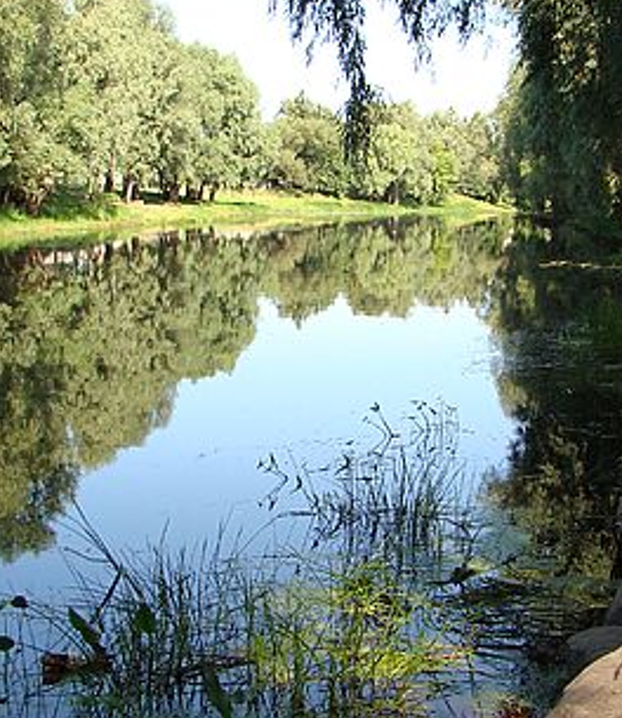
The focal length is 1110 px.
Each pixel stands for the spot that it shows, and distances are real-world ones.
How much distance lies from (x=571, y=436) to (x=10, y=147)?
1373 inches

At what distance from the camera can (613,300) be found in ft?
79.4

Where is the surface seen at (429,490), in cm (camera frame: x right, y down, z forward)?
(101, 111, 936)

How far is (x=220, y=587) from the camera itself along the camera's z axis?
749 centimetres

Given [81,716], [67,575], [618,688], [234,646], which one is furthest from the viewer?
[67,575]

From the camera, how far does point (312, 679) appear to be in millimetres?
6121

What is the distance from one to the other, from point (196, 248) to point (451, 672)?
4066 centimetres

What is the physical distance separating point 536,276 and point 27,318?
60.4ft

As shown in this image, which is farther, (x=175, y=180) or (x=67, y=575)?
(x=175, y=180)

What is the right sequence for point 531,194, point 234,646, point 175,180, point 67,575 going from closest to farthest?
1. point 234,646
2. point 67,575
3. point 531,194
4. point 175,180

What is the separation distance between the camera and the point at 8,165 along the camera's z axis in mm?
44962

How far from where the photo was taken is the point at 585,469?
35.8ft

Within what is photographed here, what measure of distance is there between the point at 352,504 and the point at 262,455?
270 cm

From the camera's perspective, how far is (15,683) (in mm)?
6164

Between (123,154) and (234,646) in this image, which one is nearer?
(234,646)

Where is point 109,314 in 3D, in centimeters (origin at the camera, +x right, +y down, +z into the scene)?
(-411, -93, 2328)

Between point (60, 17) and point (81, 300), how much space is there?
2530 cm

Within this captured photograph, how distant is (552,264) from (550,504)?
3119 centimetres

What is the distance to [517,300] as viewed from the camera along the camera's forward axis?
28.4 m

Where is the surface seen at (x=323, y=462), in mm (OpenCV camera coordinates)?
(143, 1074, 11580)

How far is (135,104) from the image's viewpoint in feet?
176

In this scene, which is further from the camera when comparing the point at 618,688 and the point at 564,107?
the point at 564,107

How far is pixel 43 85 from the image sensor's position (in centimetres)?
4508
